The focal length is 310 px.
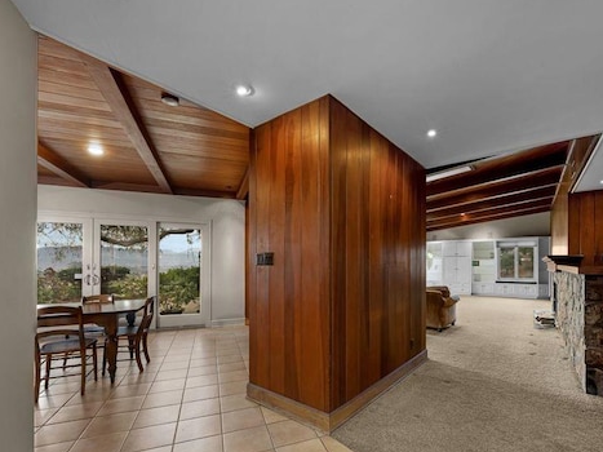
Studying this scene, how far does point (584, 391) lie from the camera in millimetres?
2794

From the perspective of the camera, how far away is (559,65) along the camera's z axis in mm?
1927

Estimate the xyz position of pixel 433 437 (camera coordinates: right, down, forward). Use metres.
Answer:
(1.00, 1.59, 2.19)

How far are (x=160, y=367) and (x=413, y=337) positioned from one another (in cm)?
315

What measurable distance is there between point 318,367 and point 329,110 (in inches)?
80.0

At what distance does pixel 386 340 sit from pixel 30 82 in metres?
3.29

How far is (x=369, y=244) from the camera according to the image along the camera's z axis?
114 inches

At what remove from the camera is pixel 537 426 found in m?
2.25

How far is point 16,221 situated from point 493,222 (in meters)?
12.1

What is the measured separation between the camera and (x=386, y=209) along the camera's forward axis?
3.22 meters

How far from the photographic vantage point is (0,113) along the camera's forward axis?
1.65 meters

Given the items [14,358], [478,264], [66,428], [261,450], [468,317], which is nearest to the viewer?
[14,358]

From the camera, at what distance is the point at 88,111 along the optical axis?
3.30 meters

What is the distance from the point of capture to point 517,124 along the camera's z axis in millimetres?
2768

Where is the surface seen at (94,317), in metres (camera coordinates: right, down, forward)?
(-2.15, 0.98, 3.46)

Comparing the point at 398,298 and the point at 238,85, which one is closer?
the point at 238,85

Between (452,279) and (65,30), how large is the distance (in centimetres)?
1224

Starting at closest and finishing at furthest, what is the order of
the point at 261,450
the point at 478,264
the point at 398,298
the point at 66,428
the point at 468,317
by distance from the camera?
the point at 261,450, the point at 66,428, the point at 398,298, the point at 468,317, the point at 478,264

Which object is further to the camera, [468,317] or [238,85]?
[468,317]

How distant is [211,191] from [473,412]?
18.4 ft

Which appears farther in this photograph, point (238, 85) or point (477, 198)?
point (477, 198)

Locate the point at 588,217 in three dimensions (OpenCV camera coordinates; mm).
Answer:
(5347, -149, 5352)

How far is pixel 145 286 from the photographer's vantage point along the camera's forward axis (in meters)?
6.01
